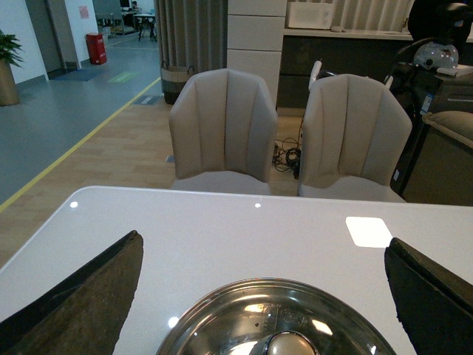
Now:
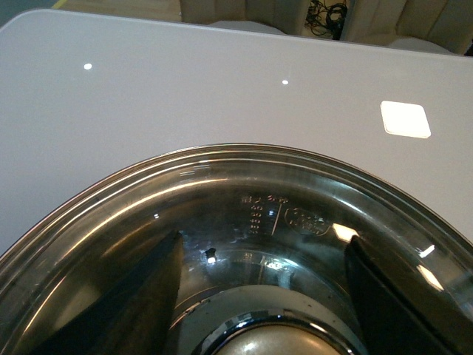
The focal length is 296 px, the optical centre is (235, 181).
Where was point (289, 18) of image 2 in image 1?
[259, 169]
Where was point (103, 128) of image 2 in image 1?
[149, 270]
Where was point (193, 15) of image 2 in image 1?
[184, 170]
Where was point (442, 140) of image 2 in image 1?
[371, 259]
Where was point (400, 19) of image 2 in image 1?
[339, 164]
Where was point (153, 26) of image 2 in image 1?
[171, 194]
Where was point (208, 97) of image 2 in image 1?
[217, 243]
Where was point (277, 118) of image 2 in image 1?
[264, 254]
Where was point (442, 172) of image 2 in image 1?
[374, 281]
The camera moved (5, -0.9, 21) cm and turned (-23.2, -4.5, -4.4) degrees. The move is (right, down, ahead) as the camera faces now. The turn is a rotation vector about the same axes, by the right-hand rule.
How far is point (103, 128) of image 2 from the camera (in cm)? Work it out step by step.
Match in image 1: (149, 270)
Lens distortion: small
With the camera's turn undone = (149, 270) rotated by (23.2, 4.5, 4.4) degrees = (175, 141)
Parallax in x = 175 - 103 = 72 px
Pixels from centre = 175 - 235 = -60 px
Depth = (focal length * move right - pixels from centre * move ahead) / parallax = (296 * 5 - (-60) * 21) / 72 = (1480 - (-1260)) / 72 = 2740 / 72 = 38.1 cm
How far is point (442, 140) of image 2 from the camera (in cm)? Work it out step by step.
Match in image 1: (371, 259)
Lens distortion: small
With the camera's turn undone = (371, 259) rotated by (23.2, 4.5, 4.4) degrees = (394, 149)
Parallax in x = 394 - 442 = -48 px
Pixels from centre = 394 - 235 = 159 px
Depth = (focal length * move right - pixels from centre * move ahead) / parallax = (296 * 5 - 159 * 21) / (-48) = (1480 - 3339) / (-48) = -1859 / (-48) = 38.7 cm
